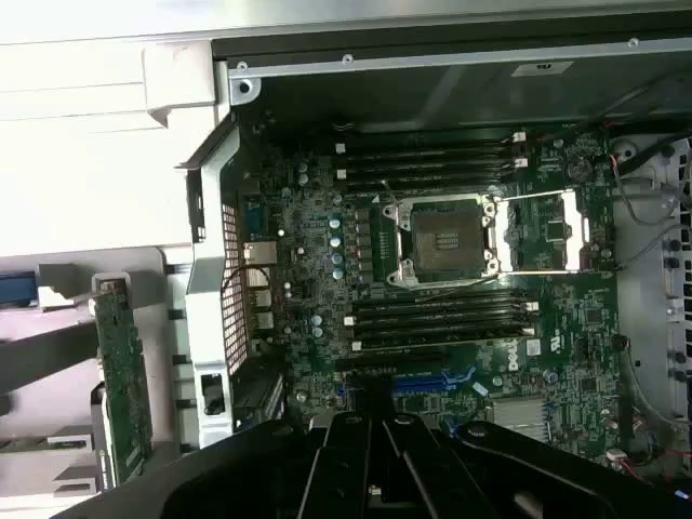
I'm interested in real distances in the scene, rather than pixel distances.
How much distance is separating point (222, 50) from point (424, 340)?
0.828ft

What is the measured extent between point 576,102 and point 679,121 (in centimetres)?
12.6

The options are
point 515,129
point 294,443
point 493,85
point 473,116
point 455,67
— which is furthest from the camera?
point 515,129

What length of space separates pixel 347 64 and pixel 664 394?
386mm

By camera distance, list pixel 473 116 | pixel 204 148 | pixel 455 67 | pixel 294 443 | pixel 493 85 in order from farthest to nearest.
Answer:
pixel 473 116
pixel 493 85
pixel 455 67
pixel 204 148
pixel 294 443

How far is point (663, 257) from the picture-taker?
36.5cm

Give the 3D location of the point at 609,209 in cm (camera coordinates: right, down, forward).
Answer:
(22.2, -4.7, 35.3)

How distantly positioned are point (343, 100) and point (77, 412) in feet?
1.122

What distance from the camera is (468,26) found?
204 mm

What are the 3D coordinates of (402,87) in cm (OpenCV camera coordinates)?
(3.3, -10.0, 23.9)

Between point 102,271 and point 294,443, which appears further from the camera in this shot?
point 102,271

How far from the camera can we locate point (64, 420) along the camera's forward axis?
0.365 meters

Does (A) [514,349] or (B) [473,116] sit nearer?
(B) [473,116]

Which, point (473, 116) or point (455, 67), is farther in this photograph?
point (473, 116)

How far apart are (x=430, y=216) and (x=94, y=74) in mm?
311

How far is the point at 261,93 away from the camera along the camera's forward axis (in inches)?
8.04

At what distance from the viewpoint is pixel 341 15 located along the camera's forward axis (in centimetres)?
35.8

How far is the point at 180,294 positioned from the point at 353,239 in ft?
0.517

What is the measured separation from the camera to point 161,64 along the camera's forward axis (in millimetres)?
198

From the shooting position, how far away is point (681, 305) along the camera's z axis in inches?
14.18

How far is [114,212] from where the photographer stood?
36.6 centimetres

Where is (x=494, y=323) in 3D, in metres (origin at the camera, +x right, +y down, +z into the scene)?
(0.124, 0.049, 0.352)

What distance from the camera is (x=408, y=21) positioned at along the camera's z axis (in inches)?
14.05
